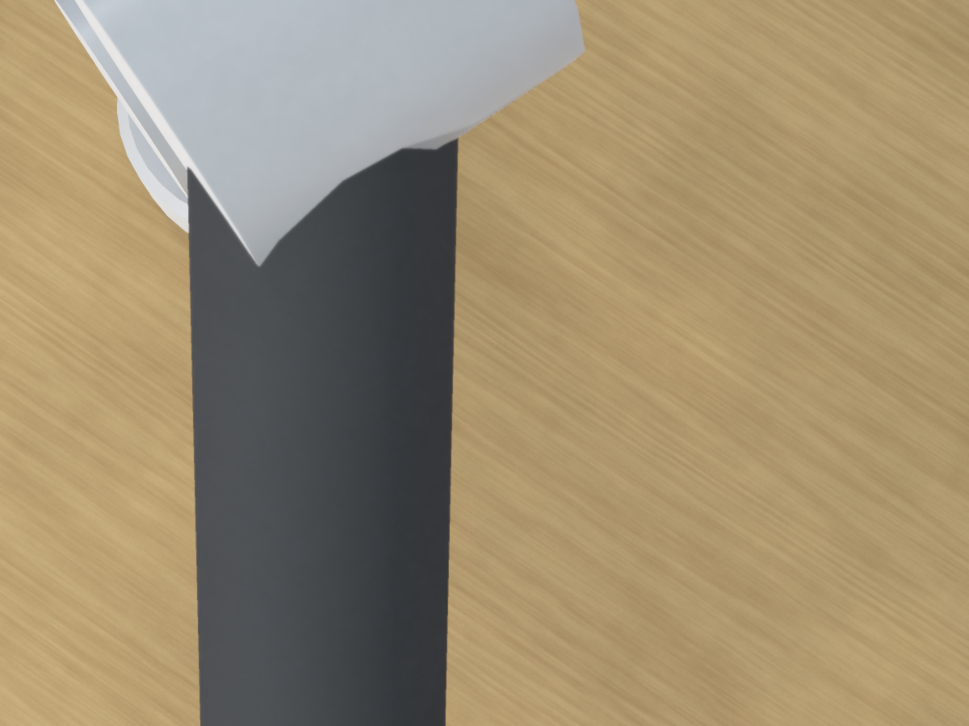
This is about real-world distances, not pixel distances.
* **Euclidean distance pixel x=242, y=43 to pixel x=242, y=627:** 5.0 inches
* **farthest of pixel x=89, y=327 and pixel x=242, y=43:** pixel x=89, y=327
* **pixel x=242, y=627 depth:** 16.2 inches
